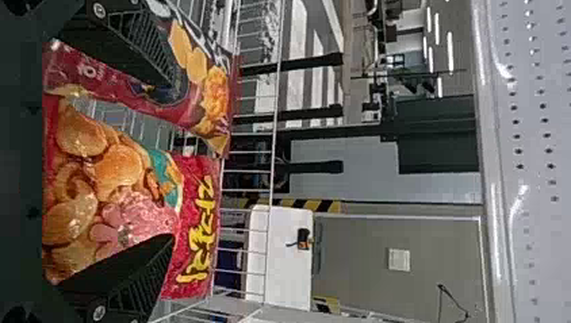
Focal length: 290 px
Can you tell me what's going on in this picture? A sideways view shows black gripper fingers by two shiny snack bags at a wire rack, with a room with a grey door or panel and dark furniture beyond.
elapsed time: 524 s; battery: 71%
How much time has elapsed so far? 524 seconds have elapsed.
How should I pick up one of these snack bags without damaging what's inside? Gently, without squeezing hard
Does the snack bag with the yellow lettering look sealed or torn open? It looks sealed.
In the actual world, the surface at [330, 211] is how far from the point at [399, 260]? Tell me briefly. Looks like 20.3 inches.
